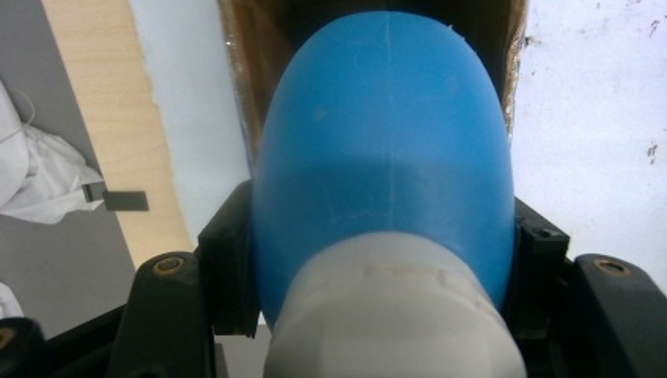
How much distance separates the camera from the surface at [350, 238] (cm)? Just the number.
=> 6.7
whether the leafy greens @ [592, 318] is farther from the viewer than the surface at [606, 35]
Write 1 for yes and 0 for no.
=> No leafy greens visible
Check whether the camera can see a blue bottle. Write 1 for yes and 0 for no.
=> 1
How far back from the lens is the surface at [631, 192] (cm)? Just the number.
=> 29.3
